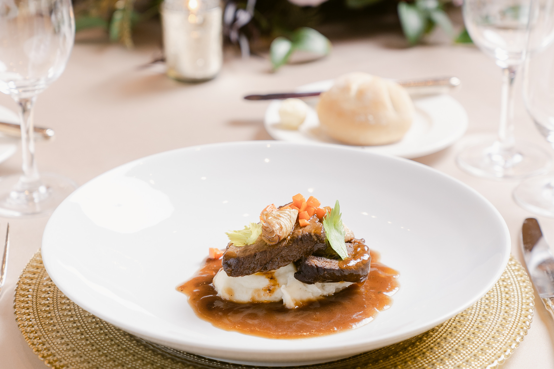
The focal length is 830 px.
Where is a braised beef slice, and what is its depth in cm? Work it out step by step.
Pixel: (274, 251)
Edges: (223, 268), (324, 234)
Size in the image = √((324 − 223)² + (268 − 234)²) = 107 px
Actual size ≈ 5.9 cm
Depth = focal length × actual size ÷ size in the image = 830 × 5.9 ÷ 107 = 45.8 cm
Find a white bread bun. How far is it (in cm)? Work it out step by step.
Pixel: (365, 111)
Edges: (317, 107), (414, 113)
Size in the image = √((414 − 317)² + (113 − 107)²) = 97 px
Actual size ≈ 7.6 cm
Depth = focal length × actual size ÷ size in the image = 830 × 7.6 ÷ 97 = 65.0 cm
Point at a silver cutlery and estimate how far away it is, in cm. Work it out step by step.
Pixel: (407, 83)
Edges: (244, 97), (460, 82)
Size in the image = √((460 − 244)² + (97 − 82)²) = 217 px
Actual size ≈ 19.1 cm
Depth = focal length × actual size ÷ size in the image = 830 × 19.1 ÷ 217 = 73.1 cm
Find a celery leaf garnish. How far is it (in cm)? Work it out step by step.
Pixel: (335, 231)
Edges: (334, 203), (343, 259)
Size in the image = √((343 − 334)² + (259 − 203)²) = 57 px
Actual size ≈ 3.2 cm
Depth = focal length × actual size ÷ size in the image = 830 × 3.2 ÷ 57 = 46.6 cm
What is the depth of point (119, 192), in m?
0.507
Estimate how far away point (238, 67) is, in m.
0.884
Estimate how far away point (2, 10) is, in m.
0.538
